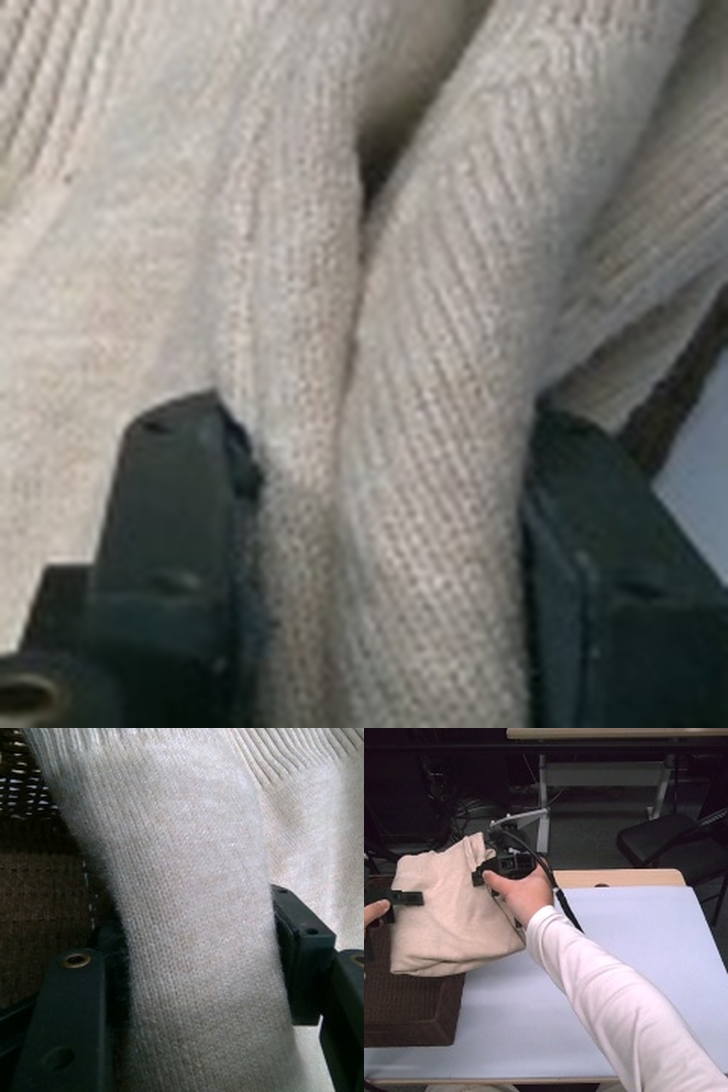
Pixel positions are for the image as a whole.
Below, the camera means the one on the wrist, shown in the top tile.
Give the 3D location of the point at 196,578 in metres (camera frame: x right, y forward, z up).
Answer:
(-0.010, 0.077, -0.013)

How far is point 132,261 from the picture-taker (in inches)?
6.01

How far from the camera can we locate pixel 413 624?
0.284 ft

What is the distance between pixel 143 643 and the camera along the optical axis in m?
0.074

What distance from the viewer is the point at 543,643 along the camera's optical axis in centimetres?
8.7

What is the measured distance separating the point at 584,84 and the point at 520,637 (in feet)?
0.133

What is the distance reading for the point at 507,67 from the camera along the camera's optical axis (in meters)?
0.097

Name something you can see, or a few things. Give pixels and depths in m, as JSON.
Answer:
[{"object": "sweater", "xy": [390, 449], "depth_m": 0.090}]

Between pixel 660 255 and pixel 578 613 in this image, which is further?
pixel 660 255

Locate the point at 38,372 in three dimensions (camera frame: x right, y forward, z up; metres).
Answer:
(-0.041, 0.158, -0.001)

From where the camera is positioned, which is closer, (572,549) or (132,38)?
(572,549)

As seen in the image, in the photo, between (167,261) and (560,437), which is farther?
(167,261)

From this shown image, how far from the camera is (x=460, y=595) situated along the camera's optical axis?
87 millimetres

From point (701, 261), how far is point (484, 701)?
52mm

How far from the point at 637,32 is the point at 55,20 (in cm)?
10.2

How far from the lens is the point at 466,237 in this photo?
94 millimetres

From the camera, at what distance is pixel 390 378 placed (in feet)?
0.303
